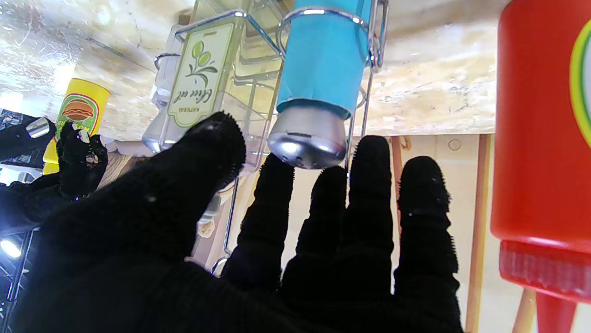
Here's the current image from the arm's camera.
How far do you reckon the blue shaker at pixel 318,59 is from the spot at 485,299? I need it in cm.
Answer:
~29.8 cm
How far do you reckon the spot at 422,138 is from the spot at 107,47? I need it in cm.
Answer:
~36.7 cm
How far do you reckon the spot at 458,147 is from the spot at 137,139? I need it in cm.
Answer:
~74.4 cm
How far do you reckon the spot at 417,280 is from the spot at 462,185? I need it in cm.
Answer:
~25.7 cm
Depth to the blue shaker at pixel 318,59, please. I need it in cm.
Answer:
10.8 cm or so.
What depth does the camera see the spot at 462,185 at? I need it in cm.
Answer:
That's 29.9 cm.
